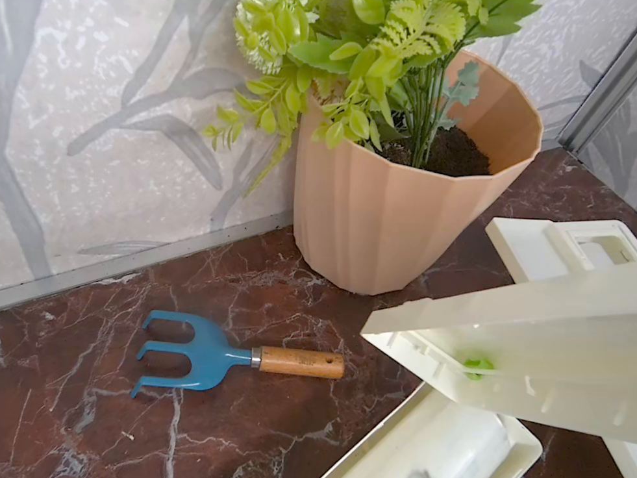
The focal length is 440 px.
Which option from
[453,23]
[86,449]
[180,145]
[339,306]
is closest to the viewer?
[453,23]

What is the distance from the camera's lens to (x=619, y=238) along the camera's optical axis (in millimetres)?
527

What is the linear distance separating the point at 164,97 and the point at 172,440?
283mm

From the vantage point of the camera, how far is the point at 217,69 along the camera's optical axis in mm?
393

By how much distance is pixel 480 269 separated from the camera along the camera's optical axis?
56.4cm

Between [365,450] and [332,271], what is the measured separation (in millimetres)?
183

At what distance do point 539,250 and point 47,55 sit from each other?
470 mm

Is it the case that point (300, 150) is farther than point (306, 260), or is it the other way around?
point (306, 260)

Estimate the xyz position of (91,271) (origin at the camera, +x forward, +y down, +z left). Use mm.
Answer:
(437, 33, 250)

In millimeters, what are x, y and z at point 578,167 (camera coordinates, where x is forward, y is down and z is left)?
(737, -94, -366)

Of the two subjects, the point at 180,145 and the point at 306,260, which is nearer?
the point at 180,145

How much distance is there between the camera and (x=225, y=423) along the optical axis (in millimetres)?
371

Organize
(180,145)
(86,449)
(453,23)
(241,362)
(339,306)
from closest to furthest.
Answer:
(453,23) < (86,449) < (241,362) < (180,145) < (339,306)

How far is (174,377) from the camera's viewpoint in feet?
1.257

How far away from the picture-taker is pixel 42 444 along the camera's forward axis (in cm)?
31.7

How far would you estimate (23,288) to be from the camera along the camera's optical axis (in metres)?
0.401

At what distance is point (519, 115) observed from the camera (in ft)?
1.459

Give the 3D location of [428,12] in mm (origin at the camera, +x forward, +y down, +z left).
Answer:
(258, -113, -55)

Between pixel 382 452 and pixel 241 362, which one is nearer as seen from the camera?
pixel 382 452

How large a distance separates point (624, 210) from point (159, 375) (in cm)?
65.6

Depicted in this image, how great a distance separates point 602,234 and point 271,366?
372 millimetres

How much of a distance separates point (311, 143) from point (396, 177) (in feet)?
0.264

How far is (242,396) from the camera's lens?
0.390 m
